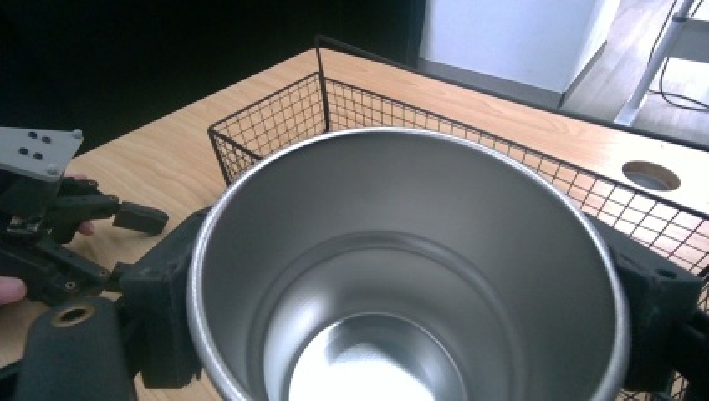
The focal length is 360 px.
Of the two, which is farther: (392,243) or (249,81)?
(249,81)

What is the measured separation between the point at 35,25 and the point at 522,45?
1828mm

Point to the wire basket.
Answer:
(276,117)

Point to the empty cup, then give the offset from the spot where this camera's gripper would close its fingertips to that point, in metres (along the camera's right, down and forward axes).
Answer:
(410, 276), offset (0.009, 0.017, 0.002)

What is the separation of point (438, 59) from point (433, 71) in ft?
0.247

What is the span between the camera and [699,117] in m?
1.631

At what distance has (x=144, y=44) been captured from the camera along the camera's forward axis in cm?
100.4

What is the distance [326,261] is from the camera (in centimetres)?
10.9

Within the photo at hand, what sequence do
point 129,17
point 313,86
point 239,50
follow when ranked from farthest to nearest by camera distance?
1. point 239,50
2. point 129,17
3. point 313,86

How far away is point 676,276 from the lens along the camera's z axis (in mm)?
63

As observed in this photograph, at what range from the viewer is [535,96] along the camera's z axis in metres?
1.812

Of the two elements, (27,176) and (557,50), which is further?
(557,50)

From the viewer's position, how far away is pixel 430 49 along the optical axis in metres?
2.066

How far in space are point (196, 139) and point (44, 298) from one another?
27.1 cm

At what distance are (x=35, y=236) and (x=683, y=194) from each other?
54.2cm

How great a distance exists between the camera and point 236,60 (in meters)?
1.242

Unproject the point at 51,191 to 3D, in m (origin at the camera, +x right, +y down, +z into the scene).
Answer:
(-0.193, -0.006, 0.229)

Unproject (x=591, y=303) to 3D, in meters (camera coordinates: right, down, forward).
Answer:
(0.046, 0.020, 0.070)

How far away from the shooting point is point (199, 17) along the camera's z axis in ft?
3.576
